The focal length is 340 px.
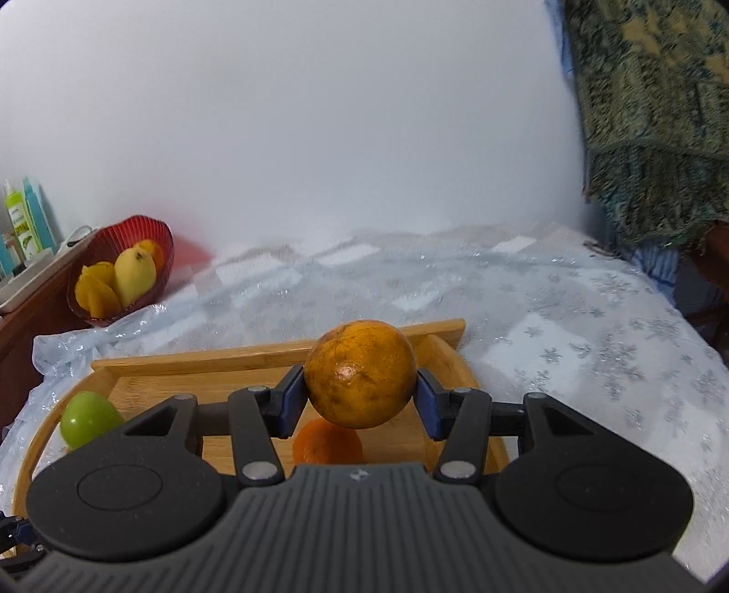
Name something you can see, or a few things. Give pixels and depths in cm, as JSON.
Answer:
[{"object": "apple", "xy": [89, 420], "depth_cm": 17.5}, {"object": "shiny plastic cover", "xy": [570, 329], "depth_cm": 25.2}, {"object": "small tangerine", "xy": [328, 443], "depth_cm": 16.2}]

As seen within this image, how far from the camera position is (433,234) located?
513 mm

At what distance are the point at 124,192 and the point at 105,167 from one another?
73 millimetres

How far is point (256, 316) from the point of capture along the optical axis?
1.173 feet

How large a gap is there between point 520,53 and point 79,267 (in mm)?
806

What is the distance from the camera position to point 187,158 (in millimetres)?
501

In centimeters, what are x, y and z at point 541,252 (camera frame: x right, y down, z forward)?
(22.2, -4.7, 37.7)

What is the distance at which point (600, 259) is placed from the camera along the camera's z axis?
1.118ft

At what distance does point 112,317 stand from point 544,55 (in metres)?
0.768

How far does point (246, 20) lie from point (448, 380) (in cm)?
55.3

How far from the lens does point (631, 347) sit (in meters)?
0.217

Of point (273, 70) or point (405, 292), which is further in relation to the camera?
point (273, 70)

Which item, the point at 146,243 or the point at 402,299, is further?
the point at 146,243

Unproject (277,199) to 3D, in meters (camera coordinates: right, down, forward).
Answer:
(-0.139, -0.153, 0.540)

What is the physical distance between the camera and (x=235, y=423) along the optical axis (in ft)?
0.248

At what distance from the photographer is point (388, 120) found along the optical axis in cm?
46.5

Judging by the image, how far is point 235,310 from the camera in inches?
14.73

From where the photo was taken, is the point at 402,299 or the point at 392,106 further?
the point at 392,106
